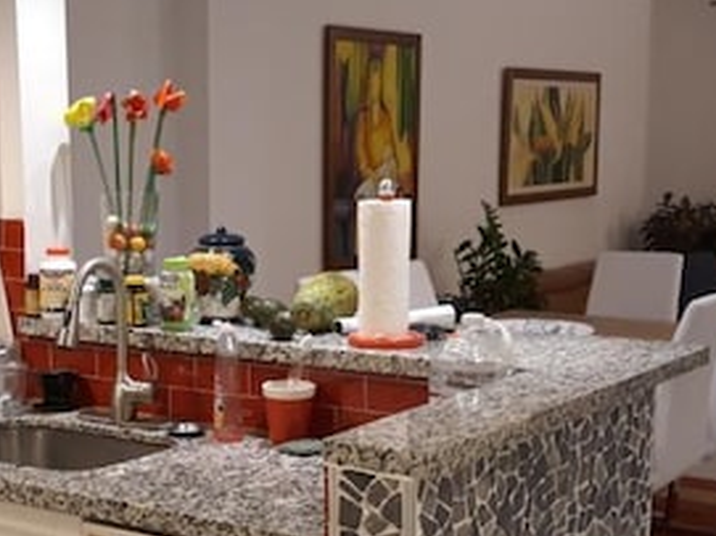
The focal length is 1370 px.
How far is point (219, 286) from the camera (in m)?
3.305
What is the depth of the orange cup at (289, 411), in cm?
290.8
